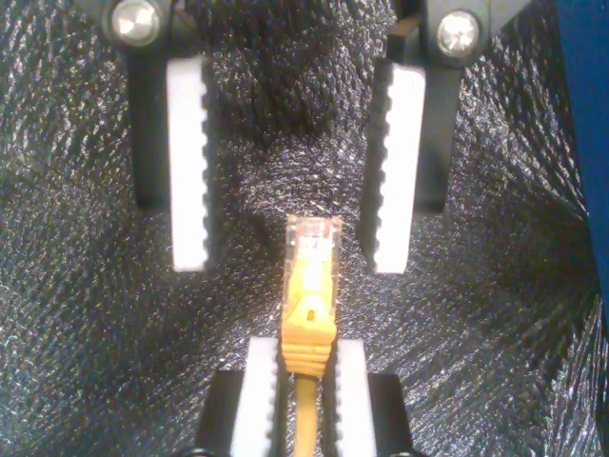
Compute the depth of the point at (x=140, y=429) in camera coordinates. roughly 41.9 cm
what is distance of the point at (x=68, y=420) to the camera roughly 41.4 cm
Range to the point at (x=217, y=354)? roughly 42.7 cm
